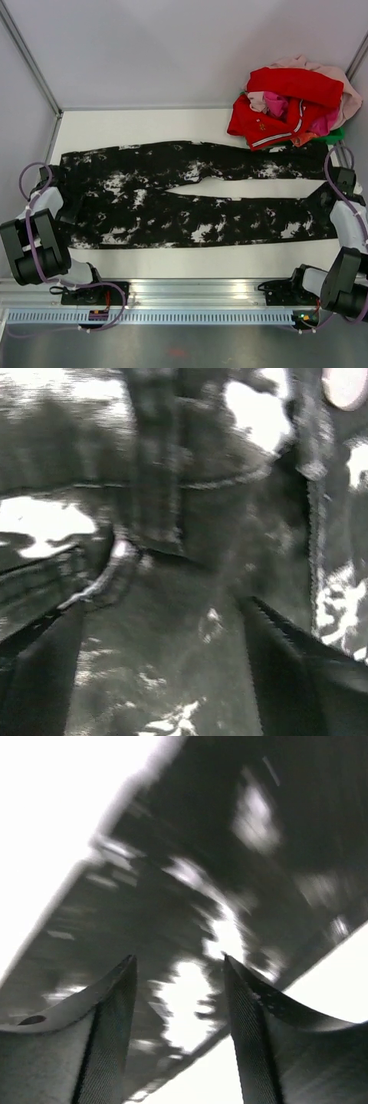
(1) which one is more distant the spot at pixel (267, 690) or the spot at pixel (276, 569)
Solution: The spot at pixel (276, 569).
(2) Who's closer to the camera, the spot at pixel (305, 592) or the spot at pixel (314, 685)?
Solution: The spot at pixel (314, 685).
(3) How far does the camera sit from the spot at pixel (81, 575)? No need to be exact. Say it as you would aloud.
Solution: Five inches.
